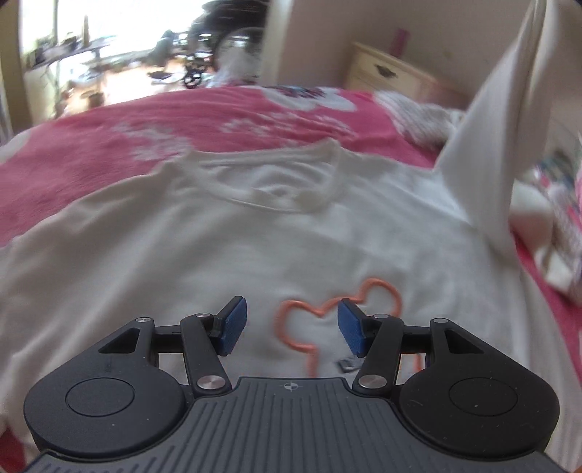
far object pixel x=125, y=73 vs pixel x=474, y=70:
pixel x=125, y=73
pixel x=330, y=74–pixel x=474, y=70 distance (metres):
0.845
depth at pixel x=433, y=332 (metres):
0.079
